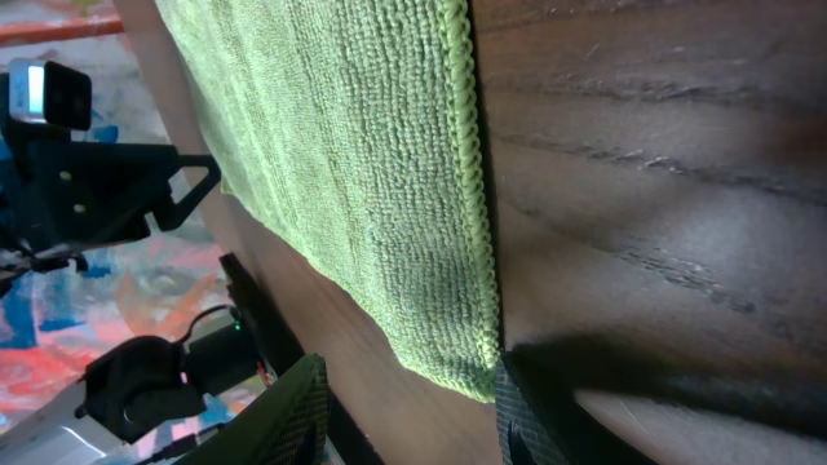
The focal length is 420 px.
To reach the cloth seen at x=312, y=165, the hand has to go left.
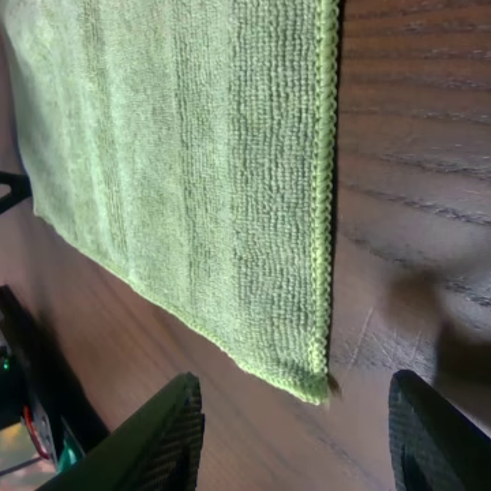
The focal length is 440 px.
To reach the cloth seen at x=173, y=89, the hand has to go left.
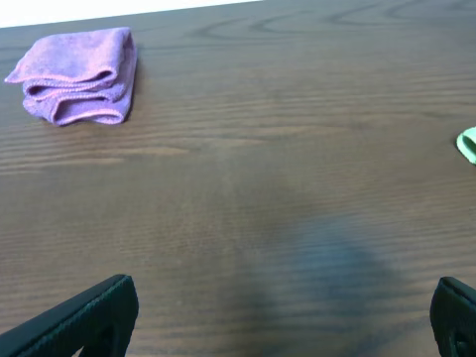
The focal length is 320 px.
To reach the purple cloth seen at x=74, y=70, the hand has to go left.
